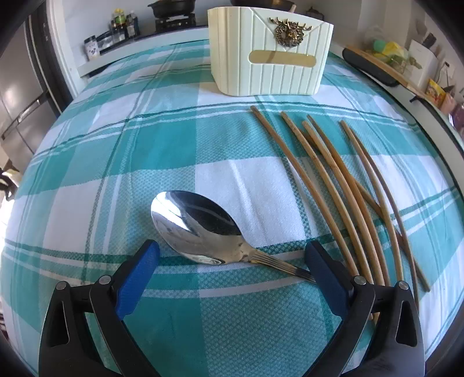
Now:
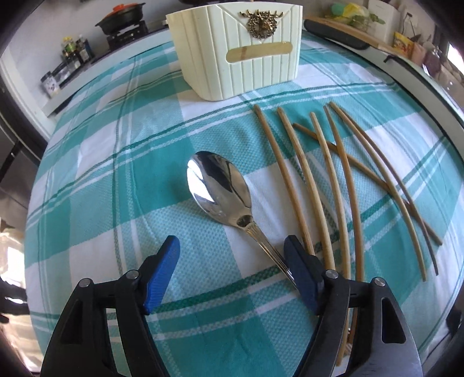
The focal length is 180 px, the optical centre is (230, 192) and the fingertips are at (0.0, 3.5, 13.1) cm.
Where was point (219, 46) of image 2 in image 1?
[244, 44]
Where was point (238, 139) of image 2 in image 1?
[239, 129]
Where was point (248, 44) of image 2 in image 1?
[273, 49]
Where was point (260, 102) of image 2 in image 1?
[272, 105]
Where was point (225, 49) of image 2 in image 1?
[249, 48]
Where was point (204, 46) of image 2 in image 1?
[231, 42]
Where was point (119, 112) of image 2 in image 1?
[144, 87]
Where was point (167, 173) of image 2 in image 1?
[165, 144]
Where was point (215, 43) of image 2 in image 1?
[241, 41]
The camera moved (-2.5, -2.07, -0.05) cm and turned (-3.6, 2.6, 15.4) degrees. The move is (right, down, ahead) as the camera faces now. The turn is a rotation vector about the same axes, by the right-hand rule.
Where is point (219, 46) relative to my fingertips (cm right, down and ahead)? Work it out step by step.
In image 1: (244, 44)
Lens distortion: too large to triangulate
Depth ~ 14.2 cm
Right of the camera ~ -1.1 cm
Down from the camera ~ -15.3 cm
Offset = (right, down, depth) - fingertips = (-1.1, -15.3, 14.2) - (0.0, 3.5, 13.1) = (-1.1, -18.8, 1.1) cm
Would closing now pinch that exact spot? no
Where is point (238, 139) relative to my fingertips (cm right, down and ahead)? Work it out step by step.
In image 1: (239, 129)
Lens distortion: small
Corrected for the turn = (239, 129) rotated by (3.6, -2.6, -15.4) degrees = (212, 117)
Parallax in x = 212 - 238 = -26 px
Pixels from centre = 212 - 230 = -18 px
Depth = (focal length * move right - pixels from centre * move ahead) / parallax = (180 * (-2.5) - (-18) * (-0.05)) / (-26) = (-450 - 0.9) / (-26) = -450.9 / (-26) = 17.3 cm
Right of the camera = (x - centre x) * depth / focal length = (238 - 230) * 17.3 / 180 = 0.8 cm
Down from the camera = (y - centre y) * depth / focal length = (139 - 192) * 17.3 / 180 = -5.1 cm
Offset = (right, down, depth) - fingertips = (0.8, -5.1, 17.3) - (0.0, 3.5, 13.1) = (0.8, -8.6, 4.2) cm
Would closing now pinch that exact spot? no
